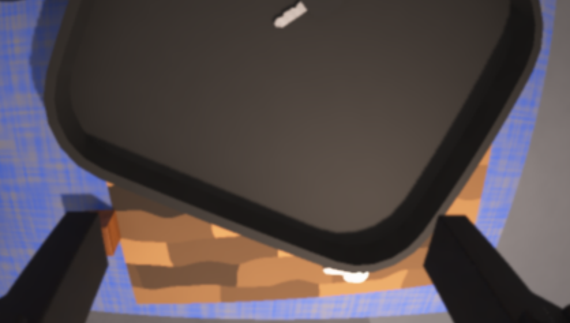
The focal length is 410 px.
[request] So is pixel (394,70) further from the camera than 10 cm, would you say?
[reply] yes
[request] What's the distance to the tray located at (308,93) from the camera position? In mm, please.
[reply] 276 mm
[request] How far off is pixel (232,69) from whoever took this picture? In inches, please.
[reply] 10.4 in
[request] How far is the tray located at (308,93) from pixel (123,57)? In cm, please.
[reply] 12.8 cm
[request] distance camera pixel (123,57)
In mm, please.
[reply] 251 mm
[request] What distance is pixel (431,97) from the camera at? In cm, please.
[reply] 28.6 cm
